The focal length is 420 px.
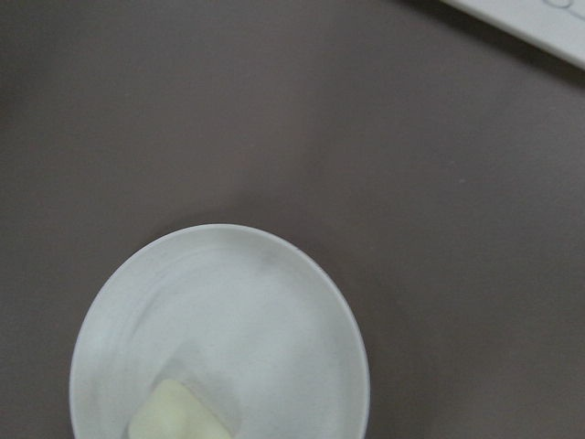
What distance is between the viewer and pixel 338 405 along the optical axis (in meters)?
0.261

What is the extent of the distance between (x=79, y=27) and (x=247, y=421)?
354mm

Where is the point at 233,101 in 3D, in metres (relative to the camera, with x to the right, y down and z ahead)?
(-0.047, -0.091, 0.327)

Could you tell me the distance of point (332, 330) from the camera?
0.878ft

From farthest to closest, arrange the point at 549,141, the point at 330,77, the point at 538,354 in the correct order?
the point at 330,77
the point at 549,141
the point at 538,354

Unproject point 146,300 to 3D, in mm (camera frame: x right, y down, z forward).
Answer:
(-104, 59, 301)

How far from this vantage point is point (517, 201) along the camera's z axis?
0.888 feet

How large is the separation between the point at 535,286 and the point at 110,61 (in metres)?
0.365

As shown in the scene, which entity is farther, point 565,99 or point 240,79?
point 240,79

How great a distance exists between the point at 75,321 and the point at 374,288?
22.4 centimetres

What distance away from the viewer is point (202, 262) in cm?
29.7

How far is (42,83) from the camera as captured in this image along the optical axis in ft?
1.210

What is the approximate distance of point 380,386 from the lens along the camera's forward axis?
0.267 meters

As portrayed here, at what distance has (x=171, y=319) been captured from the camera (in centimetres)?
29.9

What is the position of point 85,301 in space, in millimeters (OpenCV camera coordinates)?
(-158, 63, 321)

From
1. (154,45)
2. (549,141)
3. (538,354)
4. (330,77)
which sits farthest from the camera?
(154,45)

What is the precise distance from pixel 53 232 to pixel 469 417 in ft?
1.076

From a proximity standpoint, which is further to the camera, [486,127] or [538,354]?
[486,127]

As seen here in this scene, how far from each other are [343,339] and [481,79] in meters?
0.199

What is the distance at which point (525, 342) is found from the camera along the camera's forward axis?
0.255 metres

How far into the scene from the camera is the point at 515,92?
28.4 cm

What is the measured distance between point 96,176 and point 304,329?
0.677 ft

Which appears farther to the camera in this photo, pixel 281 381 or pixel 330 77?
pixel 330 77
